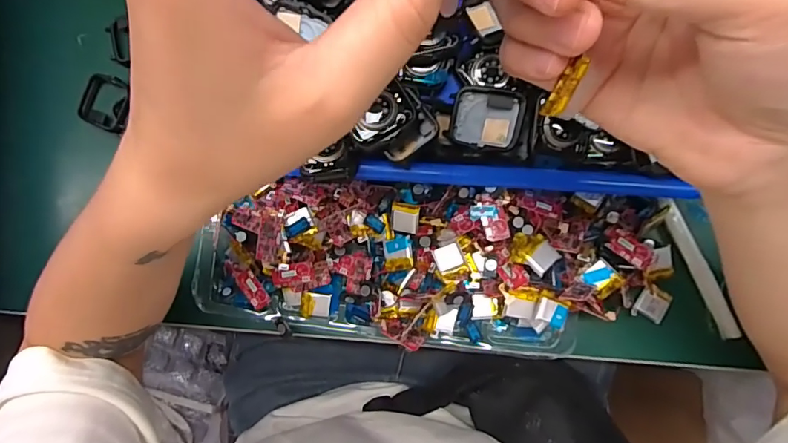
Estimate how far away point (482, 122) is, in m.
0.292
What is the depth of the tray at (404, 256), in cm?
31.6
